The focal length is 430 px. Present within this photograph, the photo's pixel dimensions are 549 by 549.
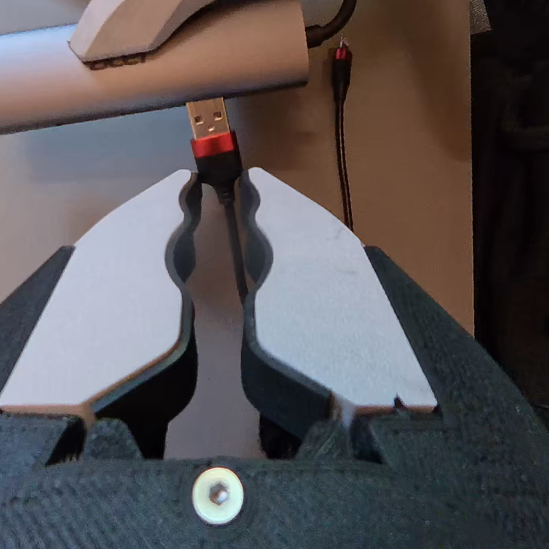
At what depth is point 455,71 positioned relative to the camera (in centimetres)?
24.9

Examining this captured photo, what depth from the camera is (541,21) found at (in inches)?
5.53

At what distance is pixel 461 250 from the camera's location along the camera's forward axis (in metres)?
0.25

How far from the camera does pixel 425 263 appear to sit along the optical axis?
0.24 meters

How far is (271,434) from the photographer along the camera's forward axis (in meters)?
0.20

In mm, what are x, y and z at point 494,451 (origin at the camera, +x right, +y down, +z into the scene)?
(29, 23, 68)

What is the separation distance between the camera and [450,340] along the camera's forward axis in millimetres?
82

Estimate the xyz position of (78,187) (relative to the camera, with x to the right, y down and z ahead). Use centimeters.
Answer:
(-8.1, -3.7, 16.2)

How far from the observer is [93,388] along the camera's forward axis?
0.217 ft

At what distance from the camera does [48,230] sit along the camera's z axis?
0.16m

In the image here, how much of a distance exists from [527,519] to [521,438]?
0.01 meters

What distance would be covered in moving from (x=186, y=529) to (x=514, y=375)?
248mm
